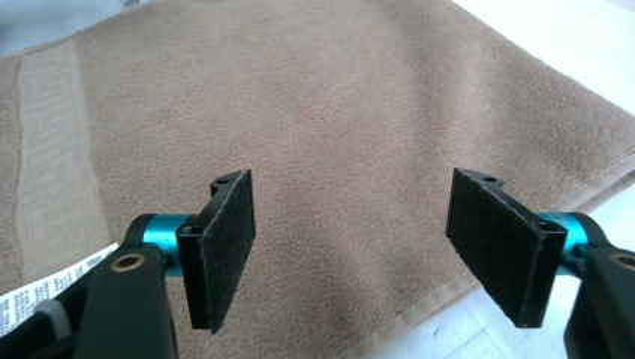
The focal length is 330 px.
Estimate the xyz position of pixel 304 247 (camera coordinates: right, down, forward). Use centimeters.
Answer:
(-0.6, 3.6, 17.0)

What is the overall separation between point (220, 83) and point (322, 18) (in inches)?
4.28

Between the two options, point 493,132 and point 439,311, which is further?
point 493,132

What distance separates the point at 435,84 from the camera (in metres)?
0.226

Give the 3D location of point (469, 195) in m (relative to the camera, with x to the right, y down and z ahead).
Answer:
(0.043, 0.005, 0.092)

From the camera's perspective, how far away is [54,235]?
18.6cm

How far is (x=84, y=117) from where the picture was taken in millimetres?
239

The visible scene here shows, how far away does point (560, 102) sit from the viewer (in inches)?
8.20

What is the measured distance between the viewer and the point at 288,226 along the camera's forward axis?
178 mm

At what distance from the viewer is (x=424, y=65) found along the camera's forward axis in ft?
0.781

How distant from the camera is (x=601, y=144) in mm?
189

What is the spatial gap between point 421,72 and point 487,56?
5.2 cm

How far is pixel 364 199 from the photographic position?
182 millimetres

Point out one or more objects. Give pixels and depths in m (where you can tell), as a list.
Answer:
- label (45, 295)
- towel (322, 112): 0.220 m

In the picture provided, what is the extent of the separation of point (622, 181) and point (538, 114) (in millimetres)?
58

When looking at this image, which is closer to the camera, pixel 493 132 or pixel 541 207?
pixel 541 207

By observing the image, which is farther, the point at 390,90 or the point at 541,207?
the point at 390,90
